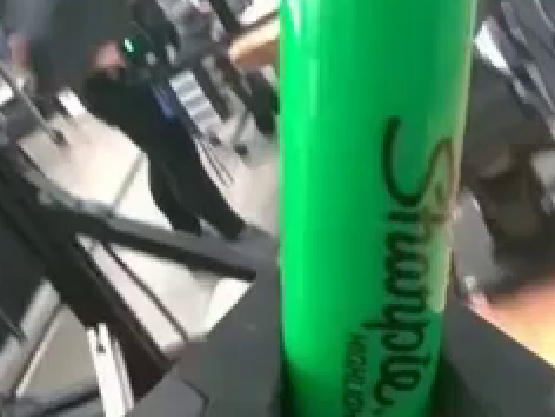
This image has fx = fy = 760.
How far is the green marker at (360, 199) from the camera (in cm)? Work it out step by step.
Real size ~ 1.6 cm
Edge pixels: (282, 199), (456, 200)
Size in pixels = sqrt((456 - 282)**2 + (200 - 199)**2) = 174 px
Distance = focal length * real size / size in pixels = 760 * 1.6 / 174 = 7.0 cm
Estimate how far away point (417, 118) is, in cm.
6.6
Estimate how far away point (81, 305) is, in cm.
66.8
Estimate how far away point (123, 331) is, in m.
0.69
